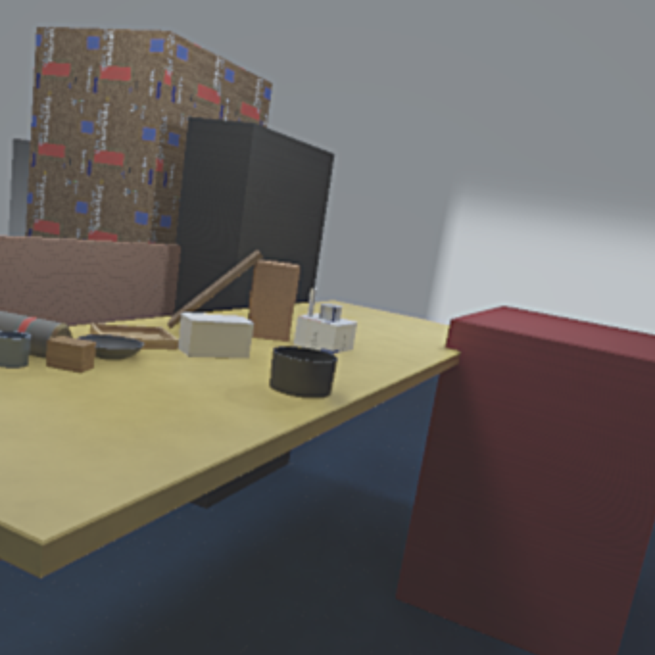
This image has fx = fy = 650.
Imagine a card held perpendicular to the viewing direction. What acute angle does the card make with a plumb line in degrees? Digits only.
9
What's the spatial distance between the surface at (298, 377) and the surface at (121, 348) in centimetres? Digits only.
26.3
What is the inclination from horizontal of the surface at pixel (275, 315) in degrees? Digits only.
90
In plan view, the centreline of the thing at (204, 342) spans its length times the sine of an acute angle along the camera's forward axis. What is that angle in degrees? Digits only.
30
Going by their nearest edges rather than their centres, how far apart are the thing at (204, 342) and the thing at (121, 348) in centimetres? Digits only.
7.9
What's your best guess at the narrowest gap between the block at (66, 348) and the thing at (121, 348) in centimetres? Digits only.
2.8
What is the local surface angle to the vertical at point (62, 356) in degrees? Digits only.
0
